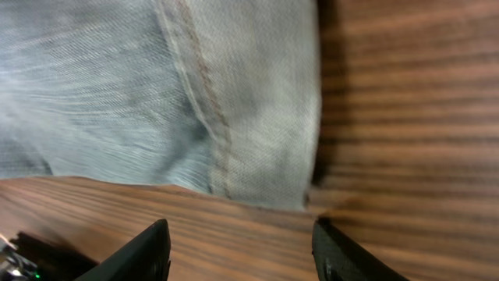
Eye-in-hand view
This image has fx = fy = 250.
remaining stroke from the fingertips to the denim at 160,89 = 1.6 cm
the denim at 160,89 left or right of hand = left
